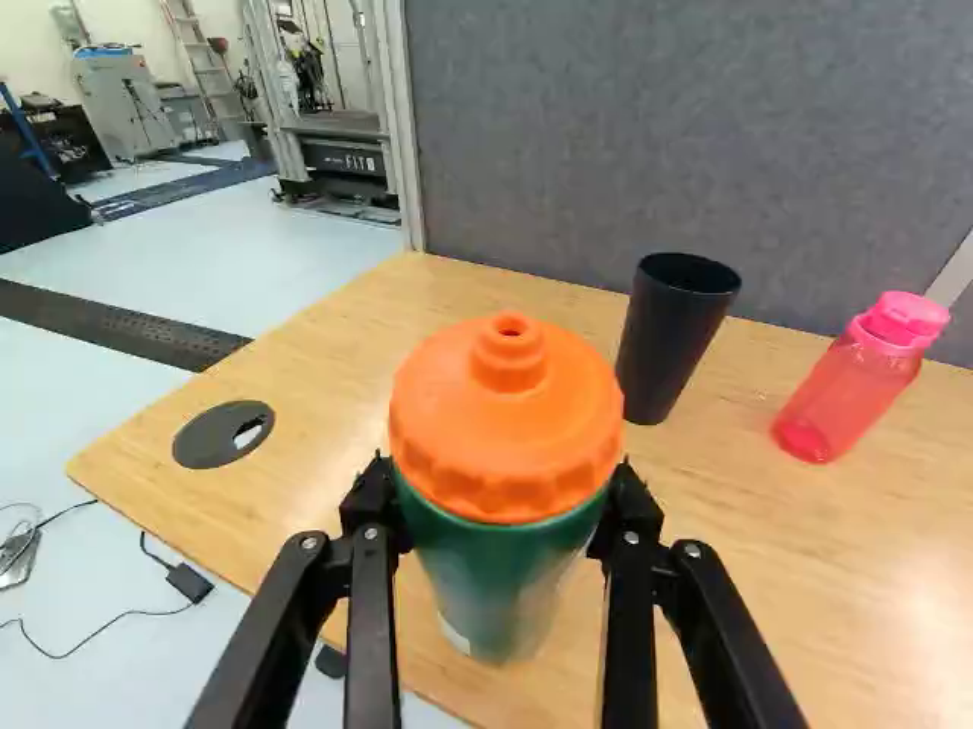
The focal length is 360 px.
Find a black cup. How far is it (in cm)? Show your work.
Pixel: (671, 340)
Endpoints: (627, 317), (701, 356)
Span in pixels = √((701 − 627)² + (356 − 317)²) = 84 px
True span ≈ 7.7 cm
Distance = focal length × true span / span in pixels = 360 × 7.7 / 84 = 33.0 cm
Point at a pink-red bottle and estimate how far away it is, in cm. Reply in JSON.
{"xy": [861, 381], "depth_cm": 30.7}
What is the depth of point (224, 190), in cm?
356.5
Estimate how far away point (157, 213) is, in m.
3.052
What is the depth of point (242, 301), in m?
1.974
